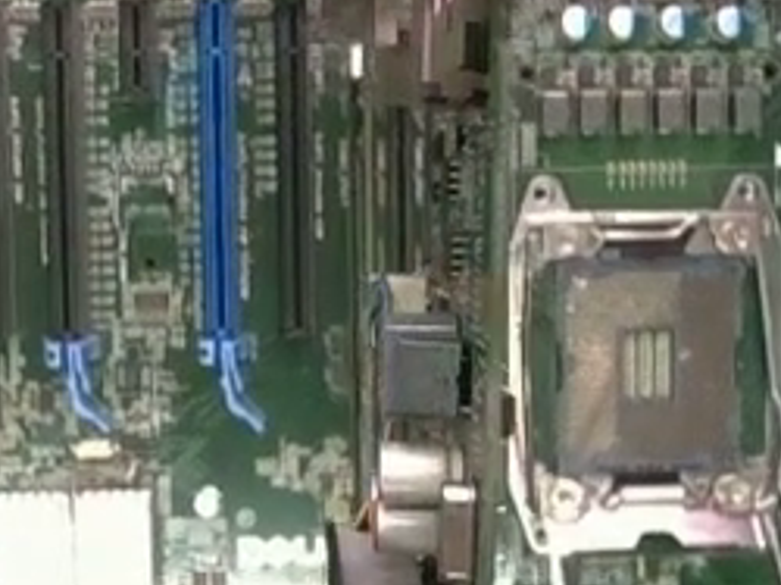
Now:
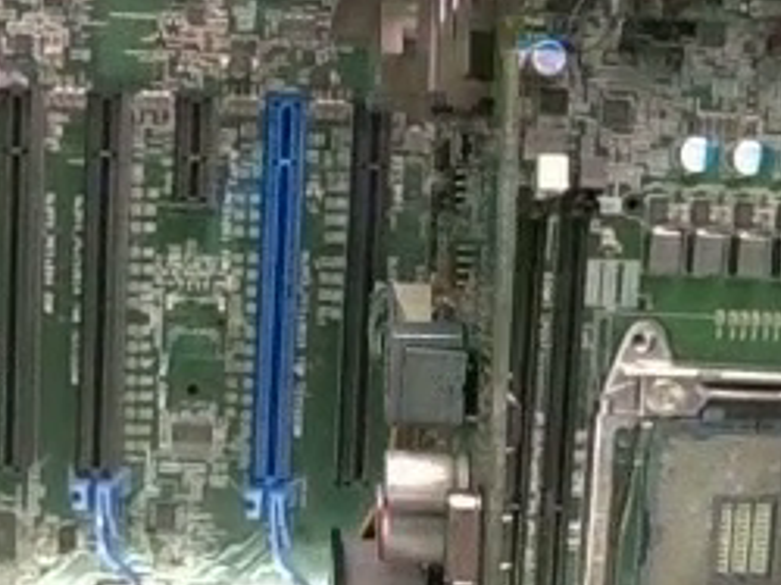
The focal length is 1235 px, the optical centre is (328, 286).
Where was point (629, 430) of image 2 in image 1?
[537, 272]
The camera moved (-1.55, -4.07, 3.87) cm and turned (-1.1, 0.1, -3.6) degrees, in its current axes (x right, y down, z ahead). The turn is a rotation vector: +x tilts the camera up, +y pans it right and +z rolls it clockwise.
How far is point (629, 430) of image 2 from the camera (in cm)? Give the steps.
Match in image 1: (537, 272)
Lens distortion: small
Corrected for the turn = (537, 272) rotated by (1.1, -0.1, 3.6) degrees = (536, 261)
Disparity in y = 261 - 430 = -169 px
Pixels from centre = 261 - 286 = -25 px
Depth = (focal length × move down - pixels from centre × move ahead) / disparity = (1235 × (-4.07) - (-25) × 3.87) / (-169) = (-5026.45 - (-96.75)) / (-169) = -4929.7 / (-169) = 29.2 cm
